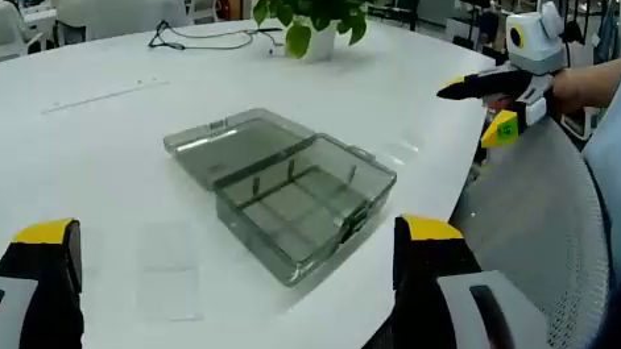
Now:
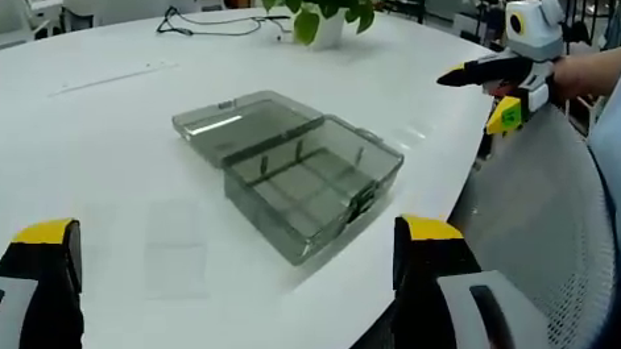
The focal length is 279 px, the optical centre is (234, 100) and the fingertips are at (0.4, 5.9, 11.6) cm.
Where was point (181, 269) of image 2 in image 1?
[174, 292]
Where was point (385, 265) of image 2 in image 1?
[383, 269]
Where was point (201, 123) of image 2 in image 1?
[192, 142]
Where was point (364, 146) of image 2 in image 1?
[357, 164]
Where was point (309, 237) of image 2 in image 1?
[300, 261]
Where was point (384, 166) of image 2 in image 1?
[377, 185]
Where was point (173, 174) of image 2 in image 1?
[165, 196]
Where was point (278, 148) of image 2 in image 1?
[270, 168]
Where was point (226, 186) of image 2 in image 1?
[217, 208]
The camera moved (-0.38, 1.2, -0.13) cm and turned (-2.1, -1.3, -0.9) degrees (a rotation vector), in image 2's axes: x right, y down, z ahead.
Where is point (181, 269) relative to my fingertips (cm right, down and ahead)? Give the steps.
Same point in image 1: (174, 292)
Lens distortion: too large to triangulate
Depth by eye ≈ 19.1 cm
Right of the camera ≈ -4.3 cm
Down from the camera ≈ 13.7 cm
Offset = (right, down, depth) - fingertips = (-4.3, 13.7, 19.1) - (0.4, 5.9, 11.6) = (-4.7, 7.8, 7.5) cm
Between the fingers? no
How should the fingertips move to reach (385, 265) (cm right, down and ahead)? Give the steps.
Same point in image 1: (383, 269)
Lens distortion: too large to triangulate
Depth by eye ≈ 18.5 cm
Right of the camera ≈ 13.1 cm
Down from the camera ≈ 14.4 cm
Offset = (right, down, depth) - fingertips = (13.1, 14.4, 18.5) - (0.4, 5.9, 11.6) = (12.7, 8.5, 6.9) cm
Between the fingers? no
